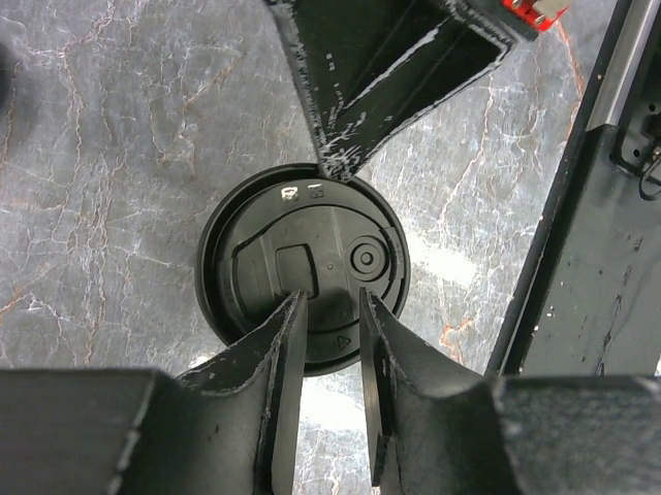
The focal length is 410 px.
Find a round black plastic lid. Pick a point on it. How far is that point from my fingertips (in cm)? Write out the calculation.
Where the fingertips would meet: pixel (331, 299), depth: about 14.9 cm
Round black plastic lid: pixel (292, 231), depth: about 15.1 cm
Forward = object depth - fingertip depth = 15.1 - 14.9 = 0.2 cm
Right of the fingertips: about -1.5 cm
Down from the fingertips: about -2.5 cm
Total distance = sqrt(forward^2 + right^2 + down^2) = sqrt(0.2^2 + (-1.5)^2 + (-2.5)^2) = 2.9 cm
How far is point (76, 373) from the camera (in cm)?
3.4
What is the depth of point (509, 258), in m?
0.293
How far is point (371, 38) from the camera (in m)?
0.101
